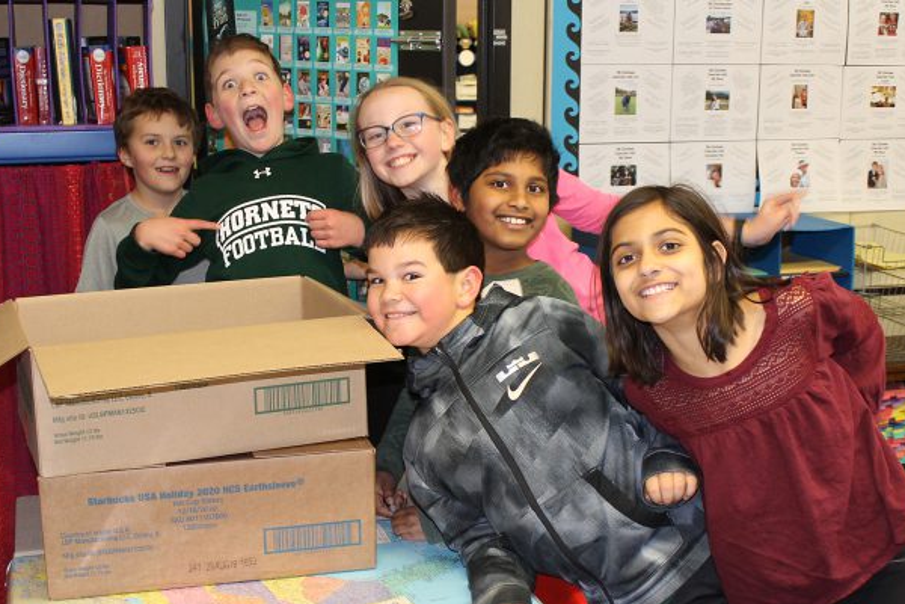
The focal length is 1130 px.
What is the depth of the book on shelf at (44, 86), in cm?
243.2
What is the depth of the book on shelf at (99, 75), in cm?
245.3
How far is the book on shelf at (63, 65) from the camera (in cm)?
243.8
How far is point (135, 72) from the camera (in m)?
2.453
